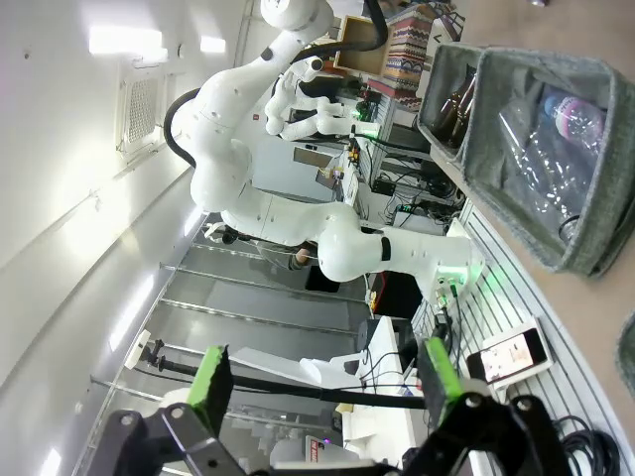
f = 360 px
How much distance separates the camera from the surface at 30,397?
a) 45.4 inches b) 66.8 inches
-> b)
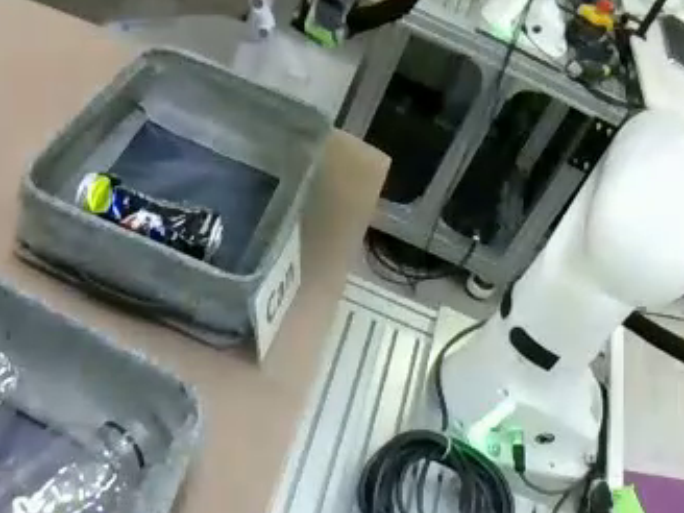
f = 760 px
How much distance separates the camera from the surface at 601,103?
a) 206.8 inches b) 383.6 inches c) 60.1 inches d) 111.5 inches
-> c)
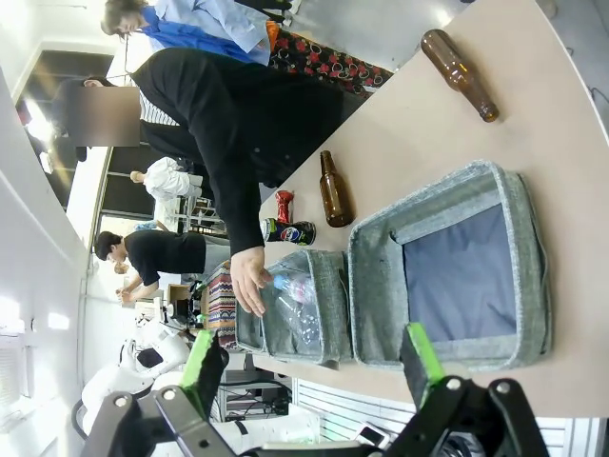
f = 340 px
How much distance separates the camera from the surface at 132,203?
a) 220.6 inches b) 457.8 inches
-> a)
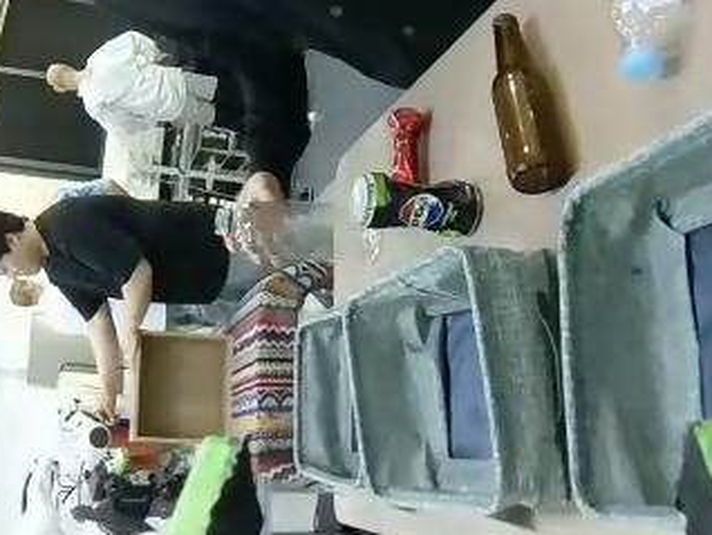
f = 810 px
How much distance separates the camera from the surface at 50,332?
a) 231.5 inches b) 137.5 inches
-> a)
